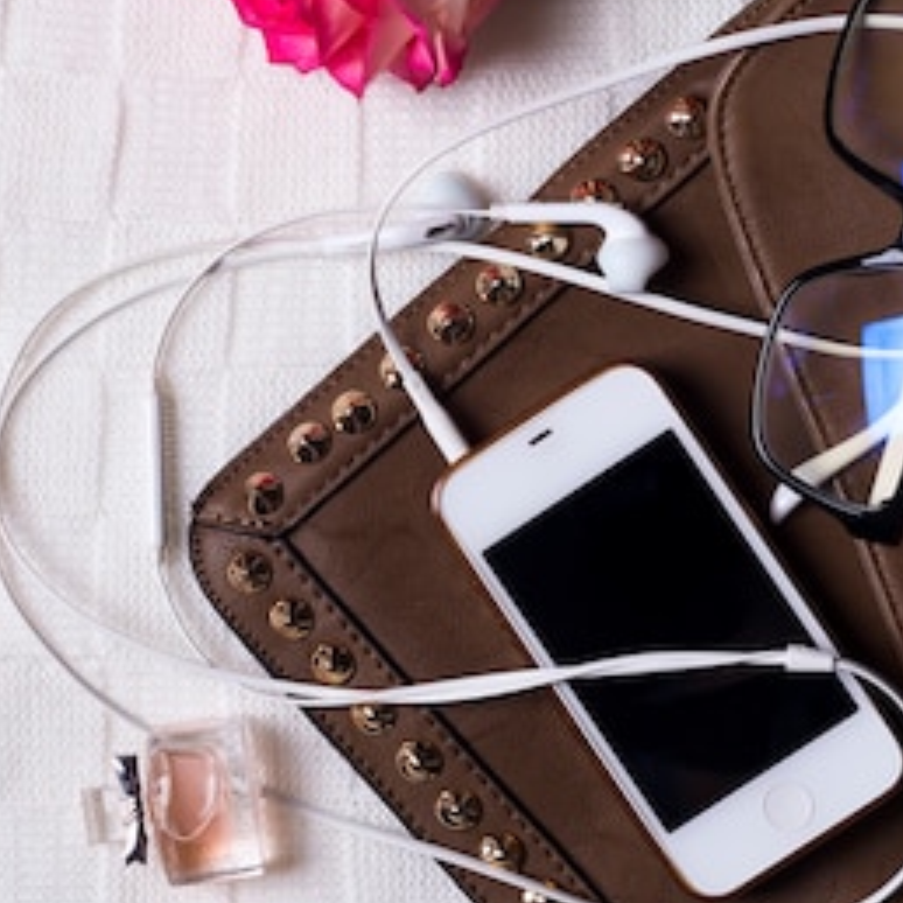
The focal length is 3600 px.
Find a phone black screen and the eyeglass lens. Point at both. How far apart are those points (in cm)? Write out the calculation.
Phone black screen: at (666, 600), depth ≈ 80.2 cm
Eyeglass lens: at (848, 379), depth ≈ 79.1 cm
Gap in the image plane ≈ 6.2 cm
Depth gap = 80.2 - 79.1 = 1.1 cm
Straight-line distance = √(gap in the image plane² + depth gap²) = √(6.2² + 1.1²) = 6.3 cm
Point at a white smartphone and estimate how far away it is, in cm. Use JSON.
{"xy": [666, 579], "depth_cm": 80.3}
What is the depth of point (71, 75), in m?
0.829
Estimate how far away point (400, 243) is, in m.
0.820
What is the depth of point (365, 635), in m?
0.819
